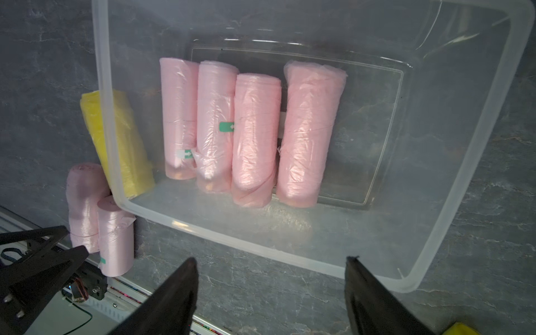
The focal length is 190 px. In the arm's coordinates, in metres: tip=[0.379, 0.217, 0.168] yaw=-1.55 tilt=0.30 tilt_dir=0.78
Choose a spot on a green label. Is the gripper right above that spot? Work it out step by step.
Green label: pixel (226, 126)
Where the gripper would land: (291, 188)
Gap right in the picture ≈ -0.072 m
Gap up in the picture ≈ 0.059 m
Picture right, in the arm's axes = (cos(yaw), sin(yaw)) = (cos(-1.55), sin(-1.55)) = (0.021, -1.000)
Picture up, in the arm's axes = (-sin(yaw), cos(yaw)) = (1.000, 0.021)
Move = gap right * picture right + gap up * picture up = -0.072 * (0.021, -1.000) + 0.059 * (1.000, 0.021) = (0.057, 0.073) m
Target = tip + move = (0.379, 0.217) + (0.057, 0.073) = (0.436, 0.290) m
Distance to move = sqrt(0.057^2 + 0.073^2) = 0.093 m
Lined up (within 0.02 m)? 0.093 >= 0.02, so no
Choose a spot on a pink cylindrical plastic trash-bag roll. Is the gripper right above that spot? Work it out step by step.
Pink cylindrical plastic trash-bag roll: pixel (317, 81)
Where the gripper would land: (291, 188)
Gap right in the picture ≈ 0.019 m
Gap up in the picture ≈ 0.097 m
Picture right, in the arm's axes = (cos(yaw), sin(yaw)) = (cos(-1.55), sin(-1.55)) = (0.021, -1.000)
Picture up, in the arm's axes = (-sin(yaw), cos(yaw)) = (1.000, 0.021)
Move = gap right * picture right + gap up * picture up = 0.019 * (0.021, -1.000) + 0.097 * (1.000, 0.021) = (0.097, -0.017) m
Target = tip + move = (0.379, 0.217) + (0.097, -0.017) = (0.476, 0.200) m
Distance to move = sqrt(0.097^2 + (-0.017)^2) = 0.098 m
Lined up (within 0.02 m)? 0.098 >= 0.02, so no
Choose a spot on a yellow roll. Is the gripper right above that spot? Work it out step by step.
Yellow roll: pixel (136, 169)
Where the gripper would land: (291, 188)
Gap right in the picture ≈ -0.213 m
Gap up in the picture ≈ -0.001 m
Picture right, in the arm's axes = (cos(yaw), sin(yaw)) = (cos(-1.55), sin(-1.55)) = (0.021, -1.000)
Picture up, in the arm's axes = (-sin(yaw), cos(yaw)) = (1.000, 0.021)
Move = gap right * picture right + gap up * picture up = -0.213 * (0.021, -1.000) + (-0.001) * (1.000, 0.021) = (-0.005, 0.213) m
Target = tip + move = (0.379, 0.217) + (-0.005, 0.213) = (0.374, 0.430) m
Distance to move = sqrt((-0.005)^2 + 0.213^2) = 0.213 m
Lined up (within 0.02 m)? 0.213 >= 0.02, so no
